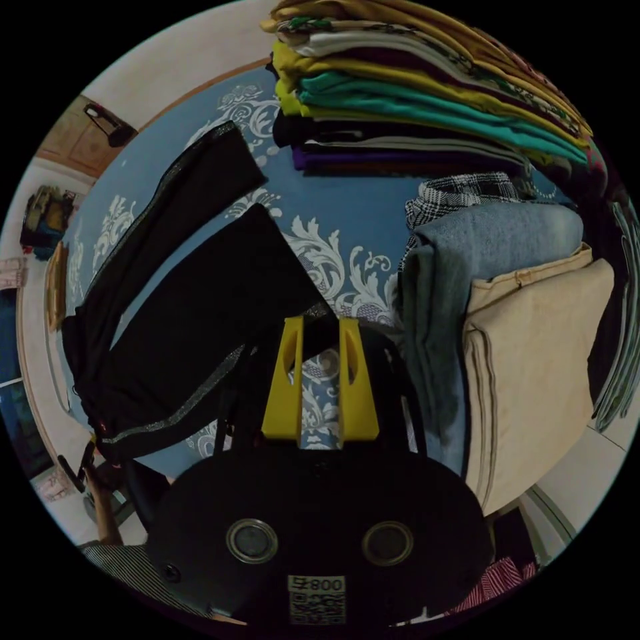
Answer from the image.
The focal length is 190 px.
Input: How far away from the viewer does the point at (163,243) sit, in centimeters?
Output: About 18.3 cm.
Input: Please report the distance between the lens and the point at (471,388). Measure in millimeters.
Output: About 82 mm.
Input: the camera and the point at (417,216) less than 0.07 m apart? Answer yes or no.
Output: No.
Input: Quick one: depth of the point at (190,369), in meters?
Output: About 0.191 m.
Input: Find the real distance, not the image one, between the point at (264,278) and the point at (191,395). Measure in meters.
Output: About 0.172 m.
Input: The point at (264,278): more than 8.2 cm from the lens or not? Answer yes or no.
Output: Yes.
